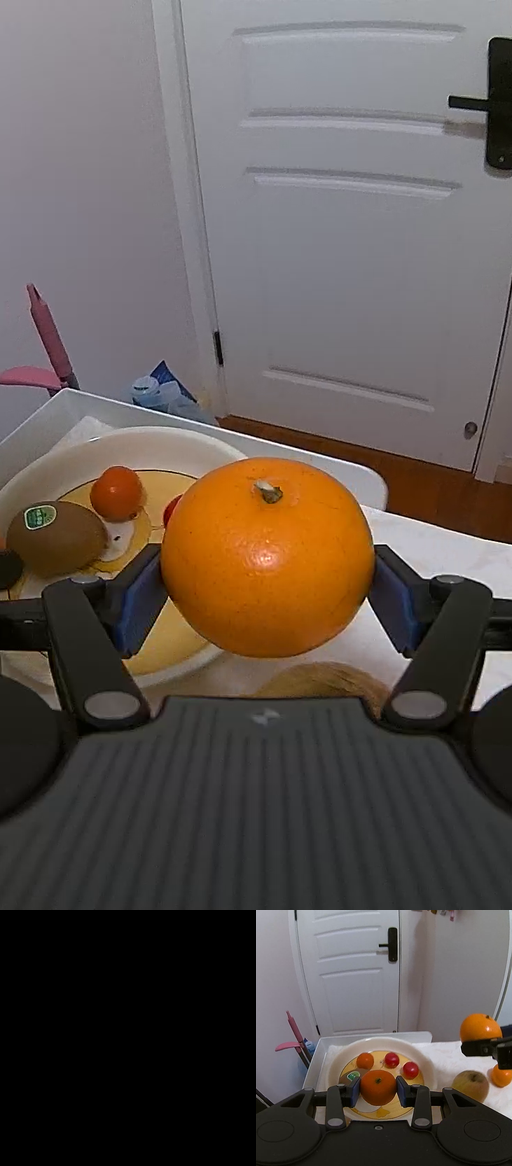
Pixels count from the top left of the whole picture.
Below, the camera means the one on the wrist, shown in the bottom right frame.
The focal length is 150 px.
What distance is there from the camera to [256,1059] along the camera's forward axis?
520mm

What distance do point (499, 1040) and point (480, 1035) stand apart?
0.04 m

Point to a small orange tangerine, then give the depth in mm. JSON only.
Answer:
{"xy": [378, 1088], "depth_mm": 124}

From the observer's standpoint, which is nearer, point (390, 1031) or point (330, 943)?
point (330, 943)

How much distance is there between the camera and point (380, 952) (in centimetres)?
96.4

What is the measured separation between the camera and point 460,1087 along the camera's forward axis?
0.20 metres

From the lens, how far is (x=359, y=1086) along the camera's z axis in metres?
0.13

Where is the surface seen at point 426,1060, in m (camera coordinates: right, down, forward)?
(0.084, 0.045, 0.281)

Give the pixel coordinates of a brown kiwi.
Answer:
[349, 1077]

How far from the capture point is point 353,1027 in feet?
4.43

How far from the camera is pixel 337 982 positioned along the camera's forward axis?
106.9cm

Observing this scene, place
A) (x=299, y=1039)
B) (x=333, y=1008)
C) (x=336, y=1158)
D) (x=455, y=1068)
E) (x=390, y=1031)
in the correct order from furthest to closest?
(x=390, y=1031)
(x=333, y=1008)
(x=299, y=1039)
(x=455, y=1068)
(x=336, y=1158)

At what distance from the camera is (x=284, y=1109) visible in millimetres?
59

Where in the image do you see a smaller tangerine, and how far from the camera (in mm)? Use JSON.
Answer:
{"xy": [365, 1060], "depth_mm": 275}

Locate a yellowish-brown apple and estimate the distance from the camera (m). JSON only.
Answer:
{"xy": [470, 1085], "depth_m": 0.196}

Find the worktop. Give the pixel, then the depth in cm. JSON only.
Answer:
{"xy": [446, 1055], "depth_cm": 33.1}

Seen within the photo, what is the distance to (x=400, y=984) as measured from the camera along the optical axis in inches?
44.48

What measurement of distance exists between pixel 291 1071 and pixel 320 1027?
0.55 metres

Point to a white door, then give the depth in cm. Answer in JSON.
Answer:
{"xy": [351, 973], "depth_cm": 103.9}

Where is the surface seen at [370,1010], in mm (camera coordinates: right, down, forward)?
(-112, -242, 1255)

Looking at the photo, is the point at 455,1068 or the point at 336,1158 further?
the point at 455,1068

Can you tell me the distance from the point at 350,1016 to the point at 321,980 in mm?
411

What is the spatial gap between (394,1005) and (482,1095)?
112.6cm
